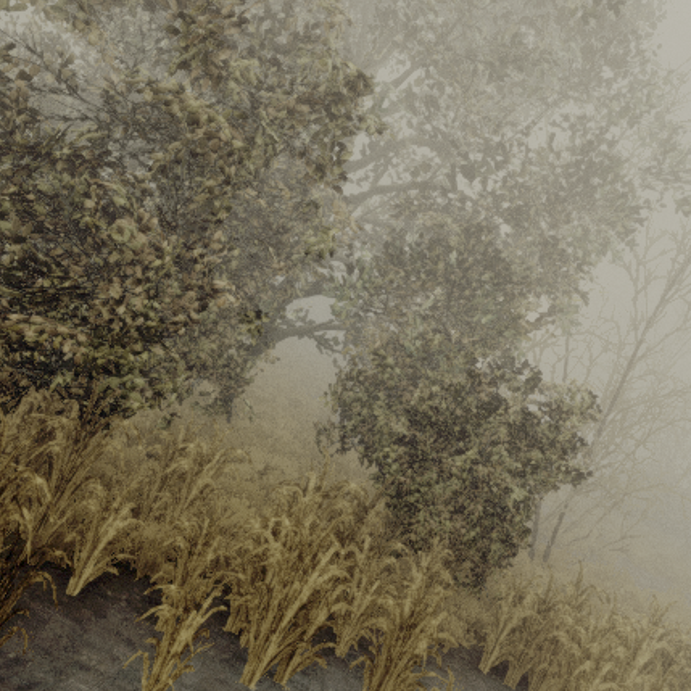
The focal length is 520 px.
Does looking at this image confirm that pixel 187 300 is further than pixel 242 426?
No

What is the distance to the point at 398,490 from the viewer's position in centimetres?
921

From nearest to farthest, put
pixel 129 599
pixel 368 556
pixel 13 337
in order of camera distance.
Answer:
pixel 13 337, pixel 129 599, pixel 368 556

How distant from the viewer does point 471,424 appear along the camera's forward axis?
27.2 ft

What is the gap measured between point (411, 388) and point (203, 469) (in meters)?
4.18

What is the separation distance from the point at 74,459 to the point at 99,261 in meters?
2.22

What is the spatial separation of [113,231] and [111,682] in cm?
429

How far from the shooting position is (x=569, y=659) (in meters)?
7.04

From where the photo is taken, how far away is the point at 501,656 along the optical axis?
7.61m

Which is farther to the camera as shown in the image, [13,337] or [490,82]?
[490,82]

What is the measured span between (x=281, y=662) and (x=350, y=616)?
3.71ft

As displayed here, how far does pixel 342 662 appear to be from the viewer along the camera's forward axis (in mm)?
6579

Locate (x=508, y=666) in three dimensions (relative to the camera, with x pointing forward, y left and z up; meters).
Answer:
(8.22, -2.55, -4.95)

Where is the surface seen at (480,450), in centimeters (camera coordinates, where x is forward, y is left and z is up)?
(844, -223, -169)

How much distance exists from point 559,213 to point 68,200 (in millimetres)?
8900

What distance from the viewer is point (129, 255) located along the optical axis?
5.55 meters

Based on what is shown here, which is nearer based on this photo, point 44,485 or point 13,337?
point 44,485

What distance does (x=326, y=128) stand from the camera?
5.85m

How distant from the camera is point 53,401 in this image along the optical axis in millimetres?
6525

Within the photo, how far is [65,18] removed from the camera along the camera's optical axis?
614 cm

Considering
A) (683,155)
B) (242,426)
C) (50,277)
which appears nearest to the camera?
(50,277)

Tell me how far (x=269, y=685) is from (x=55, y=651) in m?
2.14

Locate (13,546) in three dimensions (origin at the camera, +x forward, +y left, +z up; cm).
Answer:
(412, 251, -152)
